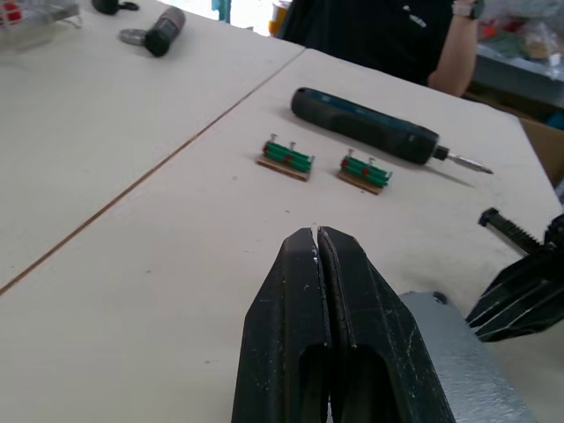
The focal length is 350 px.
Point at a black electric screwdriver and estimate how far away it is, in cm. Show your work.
Pixel: (408, 141)
Opposite edges: (293, 99), (491, 171)
Size in the image = √((491 - 293)² + (171 - 99)²) = 211 px
Actual size ≈ 22.8 cm
Distance = focal length · actual size / size in the image = 350 · 22.8 / 211 = 37.8 cm
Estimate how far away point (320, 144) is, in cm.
36.6
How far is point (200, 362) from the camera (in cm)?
17.3
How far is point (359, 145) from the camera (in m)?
0.384
